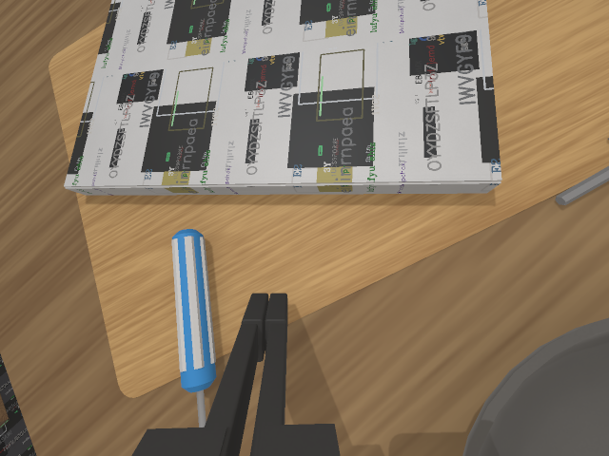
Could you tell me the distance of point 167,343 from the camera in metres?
0.140

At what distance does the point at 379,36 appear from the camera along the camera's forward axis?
136mm

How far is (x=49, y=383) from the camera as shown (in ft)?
0.494

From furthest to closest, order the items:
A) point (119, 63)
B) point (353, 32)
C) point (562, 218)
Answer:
point (119, 63) → point (353, 32) → point (562, 218)

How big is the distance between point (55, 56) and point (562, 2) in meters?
0.340

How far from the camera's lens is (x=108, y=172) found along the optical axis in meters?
0.155

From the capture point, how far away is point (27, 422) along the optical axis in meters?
0.149

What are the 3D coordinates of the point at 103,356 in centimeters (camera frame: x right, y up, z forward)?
(-11.3, -7.2, 14.7)

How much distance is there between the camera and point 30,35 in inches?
8.80

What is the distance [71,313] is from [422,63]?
0.239m

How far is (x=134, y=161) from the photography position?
0.153 metres

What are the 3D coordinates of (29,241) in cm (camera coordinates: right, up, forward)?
(-18.5, -0.9, 17.6)

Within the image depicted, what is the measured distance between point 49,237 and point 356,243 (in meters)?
0.199

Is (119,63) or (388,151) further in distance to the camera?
(119,63)

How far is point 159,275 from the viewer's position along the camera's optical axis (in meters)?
0.150

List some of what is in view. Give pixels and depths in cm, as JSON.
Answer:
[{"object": "book", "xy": [289, 99], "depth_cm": 13.9}, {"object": "hex key", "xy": [583, 187], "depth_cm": 11.1}, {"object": "screwdriver", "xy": [193, 315], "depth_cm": 12.4}]

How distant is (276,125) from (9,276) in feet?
0.664

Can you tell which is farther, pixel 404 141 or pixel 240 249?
pixel 240 249
